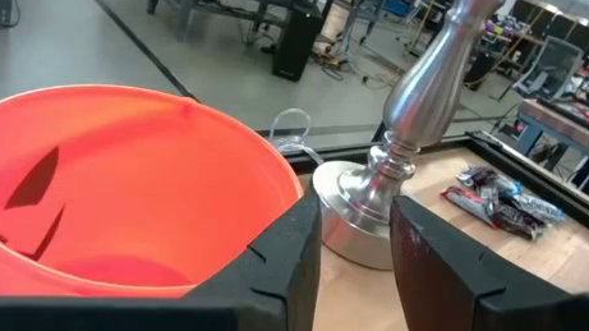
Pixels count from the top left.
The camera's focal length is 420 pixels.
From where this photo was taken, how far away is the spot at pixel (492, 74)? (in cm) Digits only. 444.4
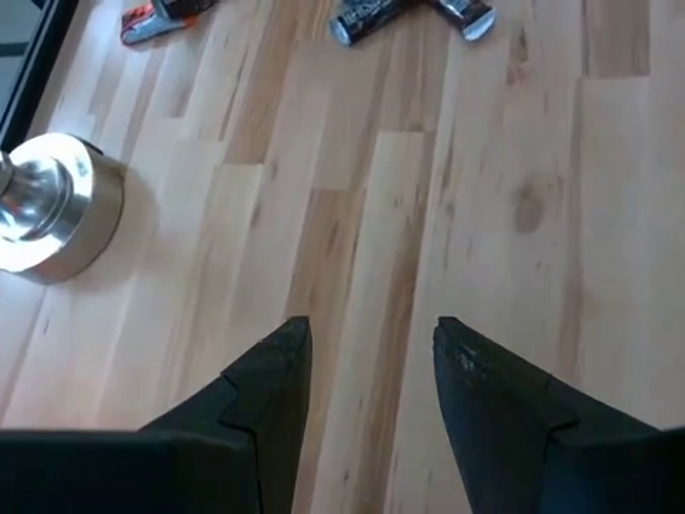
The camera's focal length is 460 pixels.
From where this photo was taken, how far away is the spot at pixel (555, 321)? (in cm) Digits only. 27.6
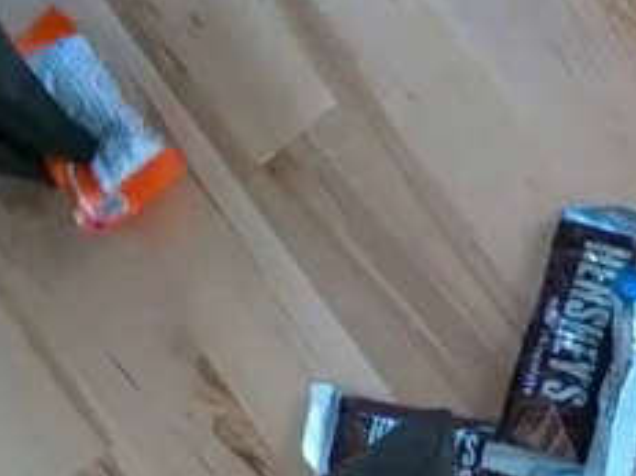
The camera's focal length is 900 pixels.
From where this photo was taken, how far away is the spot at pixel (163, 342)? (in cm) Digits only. 32.8
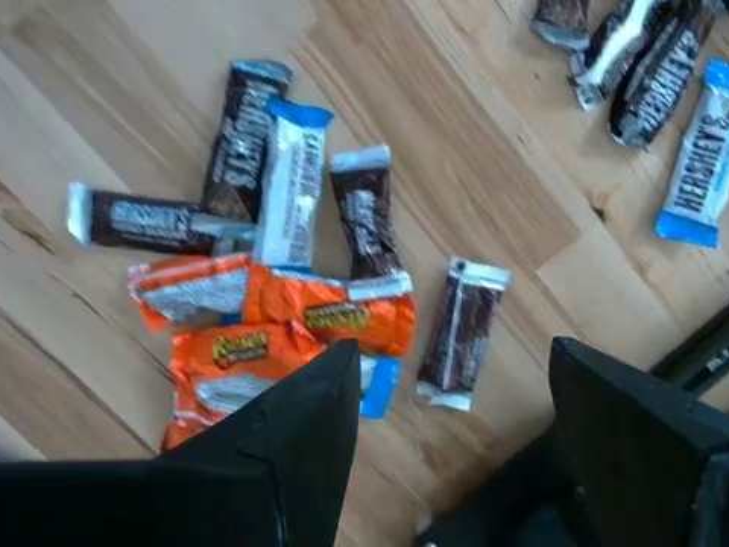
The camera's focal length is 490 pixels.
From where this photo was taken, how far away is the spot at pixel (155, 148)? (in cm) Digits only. 25.8
